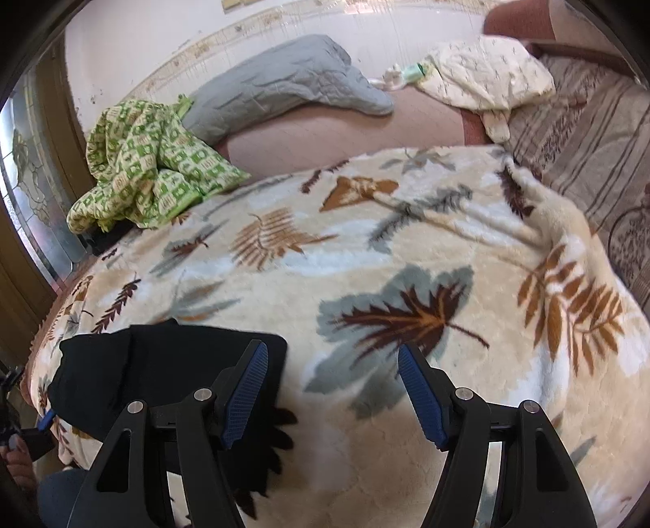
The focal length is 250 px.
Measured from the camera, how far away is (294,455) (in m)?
0.140

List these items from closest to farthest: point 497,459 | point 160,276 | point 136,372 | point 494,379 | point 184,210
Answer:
point 497,459 < point 494,379 < point 136,372 < point 160,276 < point 184,210

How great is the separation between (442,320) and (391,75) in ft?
2.067

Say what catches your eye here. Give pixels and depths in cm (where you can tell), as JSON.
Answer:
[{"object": "blanket", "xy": [406, 252], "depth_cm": 26.9}, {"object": "grey quilted pillow", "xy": [284, 81], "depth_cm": 45.2}, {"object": "crumpled green patterned cloth", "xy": [146, 163], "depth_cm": 46.8}, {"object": "striped sofa", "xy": [589, 134]}]

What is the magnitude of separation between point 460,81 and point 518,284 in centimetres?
56.6

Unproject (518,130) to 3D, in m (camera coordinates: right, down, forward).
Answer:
(0.432, -0.346, 0.380)

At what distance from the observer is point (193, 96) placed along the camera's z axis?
535 mm

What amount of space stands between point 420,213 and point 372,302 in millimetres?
154

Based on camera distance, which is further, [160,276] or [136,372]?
[160,276]

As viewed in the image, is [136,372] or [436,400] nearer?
[436,400]

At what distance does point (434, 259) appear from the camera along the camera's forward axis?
9.88 inches

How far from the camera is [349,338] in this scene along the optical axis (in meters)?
0.205

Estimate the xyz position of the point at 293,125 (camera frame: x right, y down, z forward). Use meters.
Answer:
(-0.099, -0.401, 0.556)

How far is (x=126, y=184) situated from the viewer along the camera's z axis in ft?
1.492

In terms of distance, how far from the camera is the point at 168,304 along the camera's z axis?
0.950 feet

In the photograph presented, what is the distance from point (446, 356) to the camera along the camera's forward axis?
0.558 feet

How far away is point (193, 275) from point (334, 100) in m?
0.495

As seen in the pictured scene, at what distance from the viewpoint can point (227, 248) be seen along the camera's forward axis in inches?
14.21
